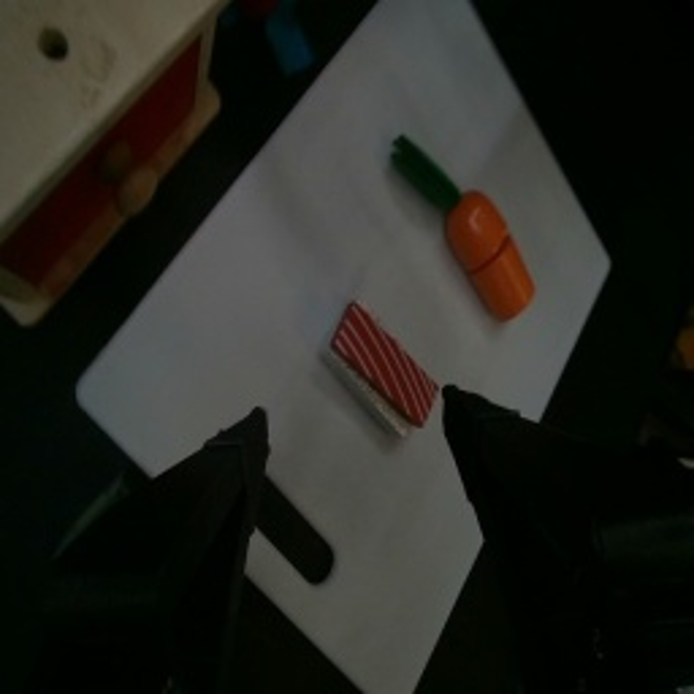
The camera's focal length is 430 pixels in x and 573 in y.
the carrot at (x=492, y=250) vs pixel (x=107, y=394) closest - Pixel (x=107, y=394)
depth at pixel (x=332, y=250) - 326 mm
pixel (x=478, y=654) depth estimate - 321 mm
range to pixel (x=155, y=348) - 261 mm
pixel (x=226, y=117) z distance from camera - 309 mm
